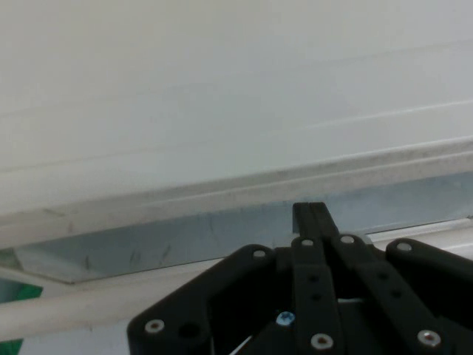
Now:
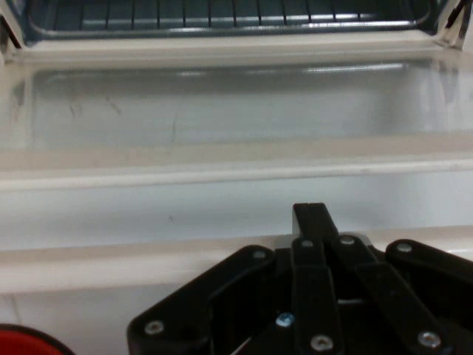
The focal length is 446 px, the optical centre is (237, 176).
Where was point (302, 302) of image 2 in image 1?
on the gripper
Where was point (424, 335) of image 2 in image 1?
on the gripper
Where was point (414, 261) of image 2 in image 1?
on the gripper
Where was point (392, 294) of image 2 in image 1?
on the gripper
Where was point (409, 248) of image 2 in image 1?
on the gripper
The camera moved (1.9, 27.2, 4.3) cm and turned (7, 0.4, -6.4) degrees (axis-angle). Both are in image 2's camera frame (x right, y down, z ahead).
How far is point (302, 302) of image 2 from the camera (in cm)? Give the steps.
Same point in image 1: it moves with the camera, so can't triangulate
Depth by eye ~ 10.9 cm
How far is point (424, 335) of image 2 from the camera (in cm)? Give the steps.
Same point in image 1: it moves with the camera, so can't triangulate
Depth by eye ~ 9.4 cm
